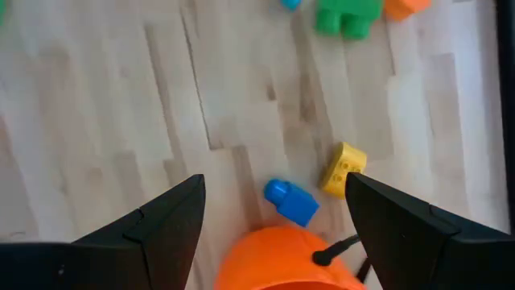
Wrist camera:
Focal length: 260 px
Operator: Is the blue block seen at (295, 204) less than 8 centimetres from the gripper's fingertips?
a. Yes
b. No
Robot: b. No
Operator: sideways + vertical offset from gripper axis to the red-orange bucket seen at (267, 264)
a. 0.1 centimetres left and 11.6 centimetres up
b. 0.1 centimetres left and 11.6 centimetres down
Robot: b. 0.1 centimetres left and 11.6 centimetres down
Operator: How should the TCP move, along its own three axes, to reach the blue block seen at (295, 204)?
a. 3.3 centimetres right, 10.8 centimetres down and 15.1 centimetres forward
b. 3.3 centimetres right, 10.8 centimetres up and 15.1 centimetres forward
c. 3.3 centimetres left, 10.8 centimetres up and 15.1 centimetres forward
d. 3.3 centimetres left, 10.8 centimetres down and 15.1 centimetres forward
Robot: a. 3.3 centimetres right, 10.8 centimetres down and 15.1 centimetres forward
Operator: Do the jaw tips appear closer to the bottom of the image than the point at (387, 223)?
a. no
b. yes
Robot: a. no
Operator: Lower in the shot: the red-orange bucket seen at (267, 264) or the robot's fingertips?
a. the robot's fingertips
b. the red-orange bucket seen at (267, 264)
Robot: b. the red-orange bucket seen at (267, 264)
